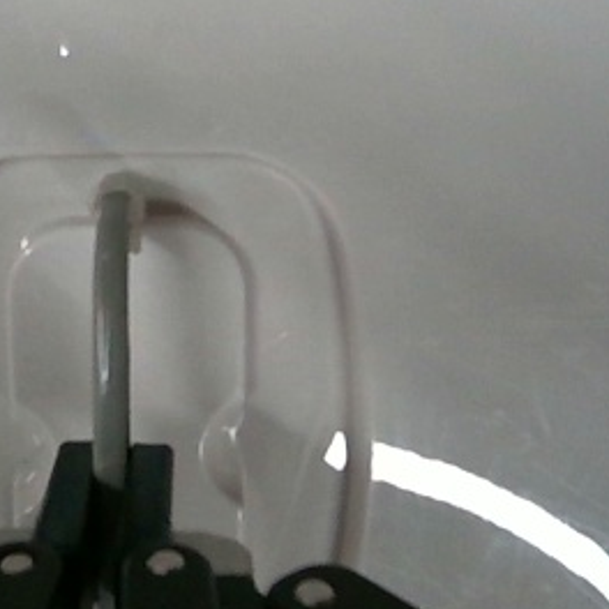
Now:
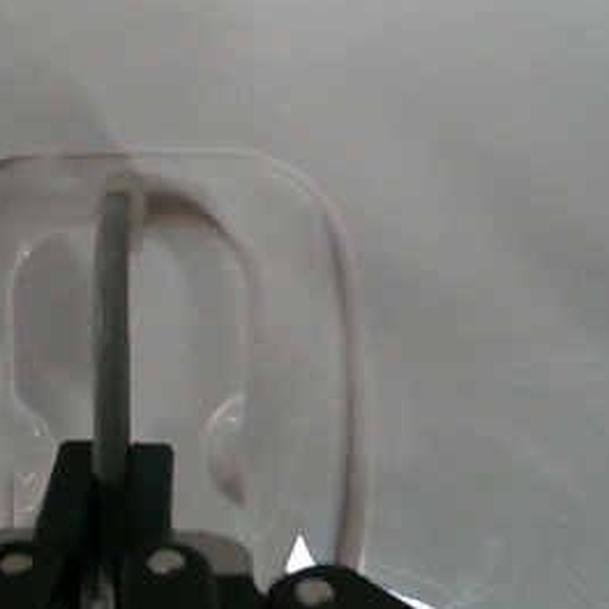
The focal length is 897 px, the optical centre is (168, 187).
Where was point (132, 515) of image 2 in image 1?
on the gripper
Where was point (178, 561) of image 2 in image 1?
on the gripper
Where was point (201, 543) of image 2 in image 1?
on the gripper
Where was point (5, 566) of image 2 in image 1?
on the gripper
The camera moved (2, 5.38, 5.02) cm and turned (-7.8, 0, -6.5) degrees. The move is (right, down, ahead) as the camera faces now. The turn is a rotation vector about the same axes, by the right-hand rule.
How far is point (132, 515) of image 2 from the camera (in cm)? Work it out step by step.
Match in image 1: it moves with the camera, so can't triangulate
Depth ~ 13.5 cm
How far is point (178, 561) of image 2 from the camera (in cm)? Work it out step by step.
Match in image 1: it moves with the camera, so can't triangulate
Depth ~ 11.8 cm
